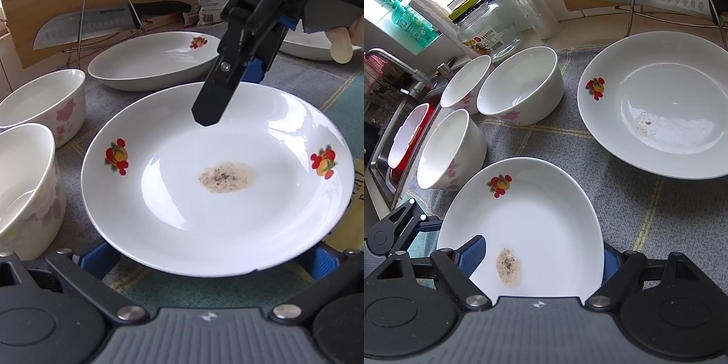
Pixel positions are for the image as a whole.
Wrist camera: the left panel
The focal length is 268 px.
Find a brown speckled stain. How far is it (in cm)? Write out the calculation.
Position in the image: (225, 177)
Opposite edges: (202, 185), (252, 170)
Size in pixels = sqrt((252 - 202)^2 + (185 - 170)^2) = 52 px
Actual size: about 3.7 cm
Depth = focal length * actual size / size in pixels = 268 * 3.7 / 52 = 19.1 cm
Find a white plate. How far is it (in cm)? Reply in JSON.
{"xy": [219, 217], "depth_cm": 15.8}
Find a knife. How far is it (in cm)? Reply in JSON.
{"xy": [94, 24], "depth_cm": 34.0}
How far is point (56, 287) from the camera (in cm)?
8.0
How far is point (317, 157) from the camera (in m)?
0.18
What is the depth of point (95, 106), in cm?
27.9
